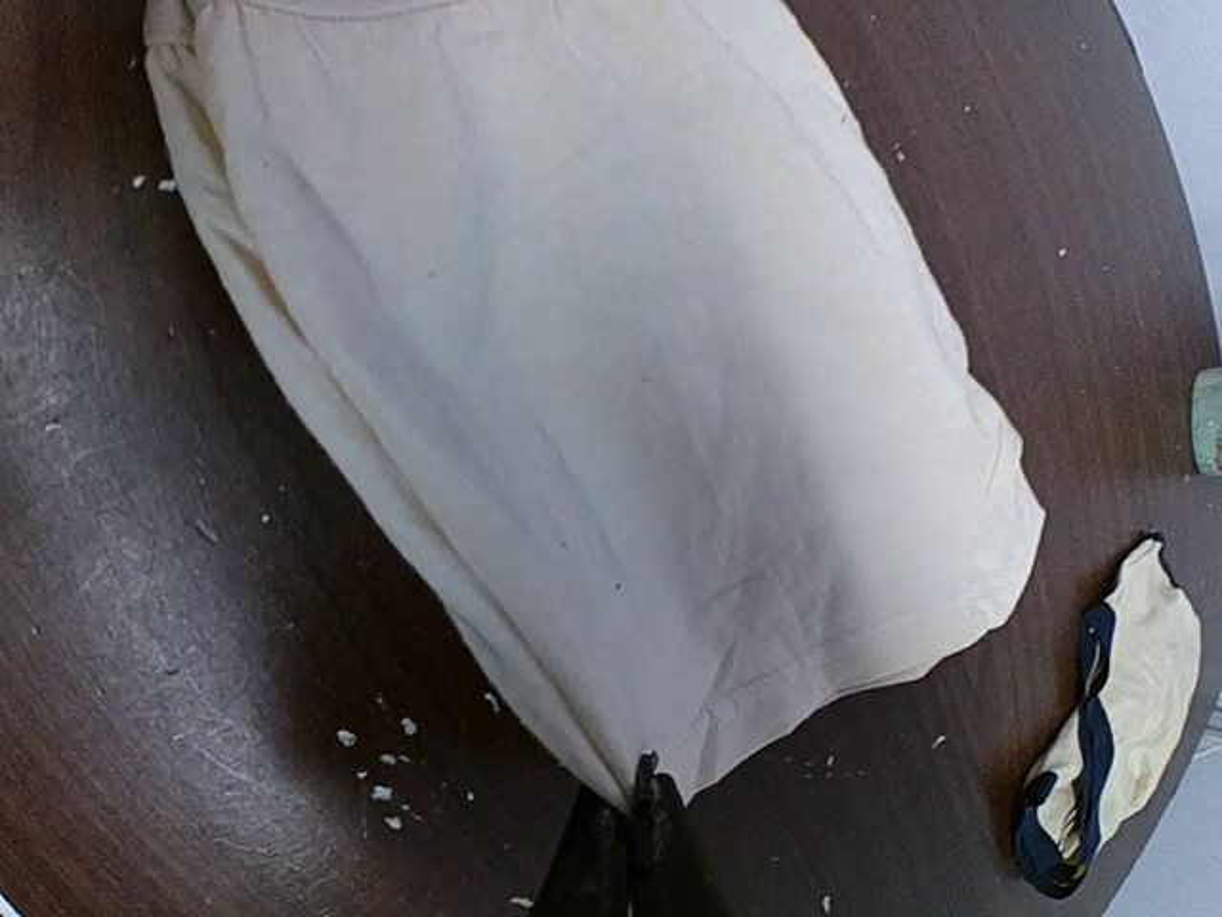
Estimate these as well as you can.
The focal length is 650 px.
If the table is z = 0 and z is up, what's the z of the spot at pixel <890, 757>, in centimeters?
0.0
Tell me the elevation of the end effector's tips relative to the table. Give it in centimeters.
4.4
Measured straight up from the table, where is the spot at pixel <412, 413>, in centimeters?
1.7
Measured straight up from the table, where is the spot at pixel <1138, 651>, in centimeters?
1.5
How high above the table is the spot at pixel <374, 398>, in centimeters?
1.9
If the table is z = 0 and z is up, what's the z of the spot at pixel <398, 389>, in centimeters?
1.6
